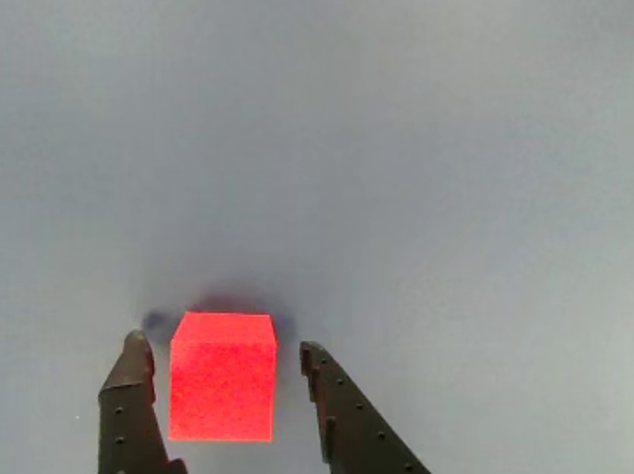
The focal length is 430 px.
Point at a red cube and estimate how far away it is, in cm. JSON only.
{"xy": [223, 352], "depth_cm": 12.8}
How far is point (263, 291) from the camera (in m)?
0.16
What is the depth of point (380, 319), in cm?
16.6
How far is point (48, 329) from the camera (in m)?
0.16
